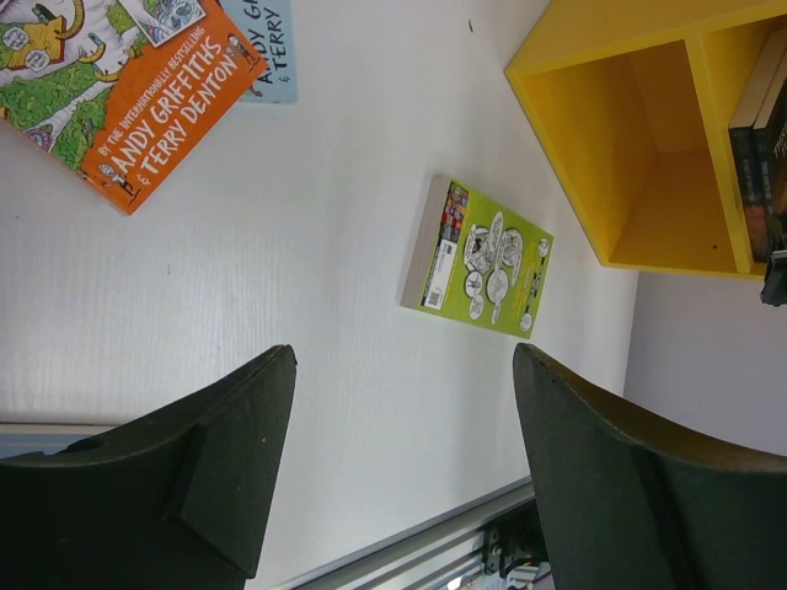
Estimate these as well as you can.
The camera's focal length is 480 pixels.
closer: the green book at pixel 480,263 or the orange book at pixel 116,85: The orange book
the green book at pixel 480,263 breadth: 128 millimetres
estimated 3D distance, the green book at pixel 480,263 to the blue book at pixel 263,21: 291 millimetres
